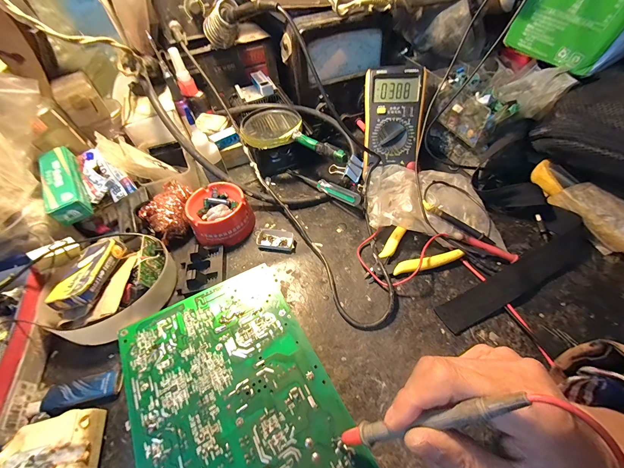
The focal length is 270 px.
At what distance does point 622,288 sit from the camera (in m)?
0.30

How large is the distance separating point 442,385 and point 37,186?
0.49 m

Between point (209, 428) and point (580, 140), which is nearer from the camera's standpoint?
point (209, 428)

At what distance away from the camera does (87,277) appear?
0.29 metres

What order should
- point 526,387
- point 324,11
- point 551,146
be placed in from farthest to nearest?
1. point 324,11
2. point 551,146
3. point 526,387

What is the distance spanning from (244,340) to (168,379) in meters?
0.07

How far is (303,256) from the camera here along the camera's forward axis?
35.5 centimetres

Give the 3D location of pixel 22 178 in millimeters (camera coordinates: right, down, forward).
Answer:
(-353, -67, 328)

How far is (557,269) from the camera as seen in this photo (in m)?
0.32

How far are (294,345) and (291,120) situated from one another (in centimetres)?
34.7

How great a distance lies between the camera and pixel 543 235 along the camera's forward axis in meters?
0.34

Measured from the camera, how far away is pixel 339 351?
279 mm

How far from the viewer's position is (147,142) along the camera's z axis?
0.43 metres

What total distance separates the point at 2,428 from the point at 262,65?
0.59 meters

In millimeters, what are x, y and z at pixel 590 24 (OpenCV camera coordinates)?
(340, -256, 328)

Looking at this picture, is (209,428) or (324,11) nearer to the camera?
(209,428)

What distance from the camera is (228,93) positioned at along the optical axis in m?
0.52

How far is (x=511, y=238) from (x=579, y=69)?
9.57 inches

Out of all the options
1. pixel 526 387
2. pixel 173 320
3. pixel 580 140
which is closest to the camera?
pixel 526 387

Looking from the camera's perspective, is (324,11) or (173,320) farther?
(324,11)

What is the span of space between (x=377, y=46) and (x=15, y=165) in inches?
20.72

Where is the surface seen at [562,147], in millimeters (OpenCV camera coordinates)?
(304, -105, 326)

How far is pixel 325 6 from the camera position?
0.41 meters
